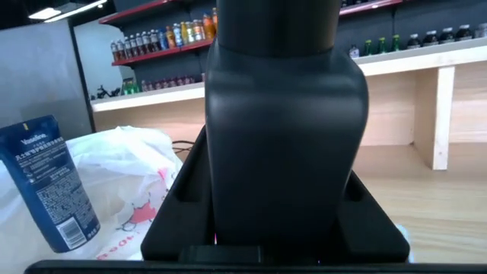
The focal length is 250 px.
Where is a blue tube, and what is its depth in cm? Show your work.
Location: (49, 189)
Edge pixels: (21, 122), (74, 249)
Size in the image = √((74 − 21)² + (249 − 122)²) = 138 px
Physical size ≈ 17.1 cm
Depth = focal length × physical size ÷ size in the image = 250 × 17.1 ÷ 138 = 31.0 cm
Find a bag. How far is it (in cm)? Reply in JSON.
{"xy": [134, 164], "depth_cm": 41.7}
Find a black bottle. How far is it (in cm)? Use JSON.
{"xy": [285, 114], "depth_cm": 5.2}
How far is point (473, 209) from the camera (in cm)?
29.7
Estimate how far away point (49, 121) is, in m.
0.334
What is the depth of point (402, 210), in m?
0.319
